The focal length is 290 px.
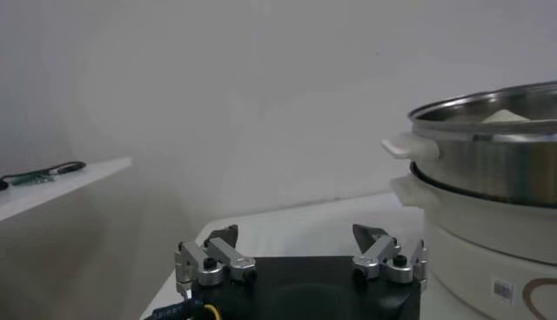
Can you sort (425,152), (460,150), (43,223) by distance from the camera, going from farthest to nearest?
(43,223) → (425,152) → (460,150)

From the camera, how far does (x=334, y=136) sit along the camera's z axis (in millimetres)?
667

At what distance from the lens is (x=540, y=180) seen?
0.224m

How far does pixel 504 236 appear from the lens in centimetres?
25.4

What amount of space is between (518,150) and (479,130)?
0.105 ft

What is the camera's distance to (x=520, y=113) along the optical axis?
1.361ft

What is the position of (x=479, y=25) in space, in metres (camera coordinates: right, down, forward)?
(0.420, -0.291, 0.596)

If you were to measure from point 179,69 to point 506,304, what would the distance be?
669mm

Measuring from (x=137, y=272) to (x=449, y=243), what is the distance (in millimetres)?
770

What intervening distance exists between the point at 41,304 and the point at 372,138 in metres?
1.023

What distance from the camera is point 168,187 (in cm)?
71.3

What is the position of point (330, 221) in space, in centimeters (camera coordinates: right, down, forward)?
(10.6, 11.6, 59.1)

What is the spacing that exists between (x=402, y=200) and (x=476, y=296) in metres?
0.118

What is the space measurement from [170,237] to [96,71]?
1.429 feet

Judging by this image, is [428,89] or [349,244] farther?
[428,89]

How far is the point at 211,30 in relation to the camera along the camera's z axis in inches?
24.34

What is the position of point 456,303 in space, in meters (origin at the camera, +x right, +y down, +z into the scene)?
(0.204, 0.158, 0.326)

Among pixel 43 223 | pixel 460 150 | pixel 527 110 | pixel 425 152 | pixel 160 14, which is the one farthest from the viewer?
pixel 43 223

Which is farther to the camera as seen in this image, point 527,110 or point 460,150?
point 527,110

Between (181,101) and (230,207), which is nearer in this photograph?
(181,101)

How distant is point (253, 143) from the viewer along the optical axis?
67.7 cm

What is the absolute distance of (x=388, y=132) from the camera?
0.659 metres

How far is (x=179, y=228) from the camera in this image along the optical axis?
2.431 ft
